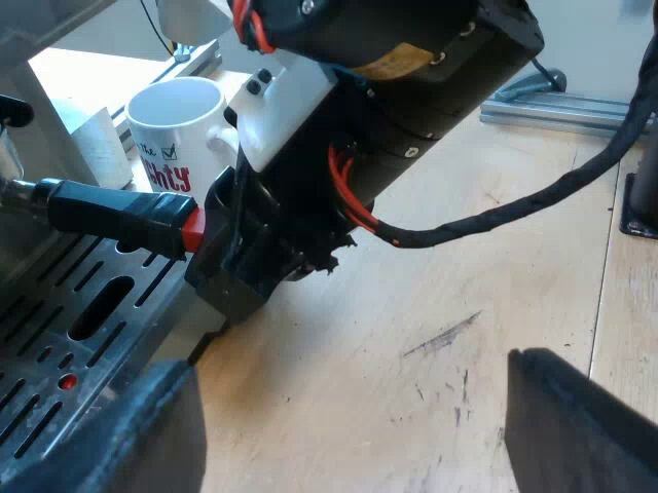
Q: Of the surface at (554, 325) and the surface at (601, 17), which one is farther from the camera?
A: The surface at (601, 17).
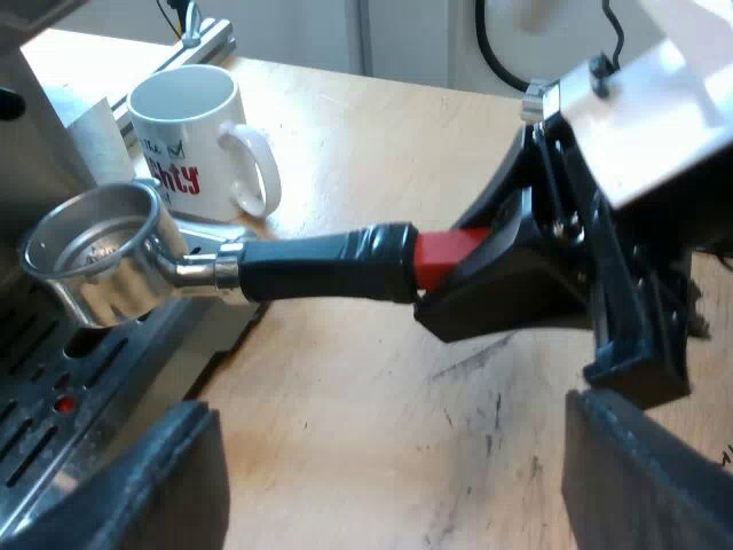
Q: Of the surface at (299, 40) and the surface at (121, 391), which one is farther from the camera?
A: The surface at (299, 40).
